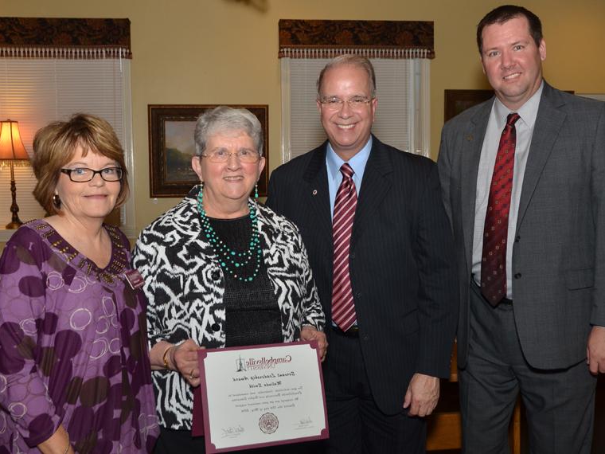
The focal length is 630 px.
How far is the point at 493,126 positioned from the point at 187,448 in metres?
1.68

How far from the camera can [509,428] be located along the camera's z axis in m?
3.39

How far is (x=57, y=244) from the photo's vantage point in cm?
176

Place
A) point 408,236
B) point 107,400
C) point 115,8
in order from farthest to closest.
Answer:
point 115,8 → point 408,236 → point 107,400

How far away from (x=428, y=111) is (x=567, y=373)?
4.41 m

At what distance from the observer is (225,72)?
6170mm

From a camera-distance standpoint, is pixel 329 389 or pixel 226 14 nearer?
pixel 329 389

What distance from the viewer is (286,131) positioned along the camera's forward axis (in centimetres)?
623

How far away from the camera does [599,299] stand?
227 cm

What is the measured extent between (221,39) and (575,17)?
3.71 m

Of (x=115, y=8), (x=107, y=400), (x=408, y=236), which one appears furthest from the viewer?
(x=115, y=8)

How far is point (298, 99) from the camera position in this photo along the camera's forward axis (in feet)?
20.4

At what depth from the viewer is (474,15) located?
6405 millimetres

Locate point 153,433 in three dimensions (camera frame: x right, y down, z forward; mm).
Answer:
(-464, 643, 1952)

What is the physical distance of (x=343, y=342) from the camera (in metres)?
2.33

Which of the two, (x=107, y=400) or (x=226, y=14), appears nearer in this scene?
(x=107, y=400)

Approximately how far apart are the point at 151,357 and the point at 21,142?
458 centimetres

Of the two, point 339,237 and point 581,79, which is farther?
point 581,79

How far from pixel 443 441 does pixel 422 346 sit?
1309mm

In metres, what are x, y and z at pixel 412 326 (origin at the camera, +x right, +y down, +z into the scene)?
(0.41, 0.37, 2.31)

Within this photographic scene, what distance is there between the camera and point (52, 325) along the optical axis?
1.70 m

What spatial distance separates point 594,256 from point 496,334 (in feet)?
1.54

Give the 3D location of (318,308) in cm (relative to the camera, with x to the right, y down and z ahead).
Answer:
(6, 29, 226)
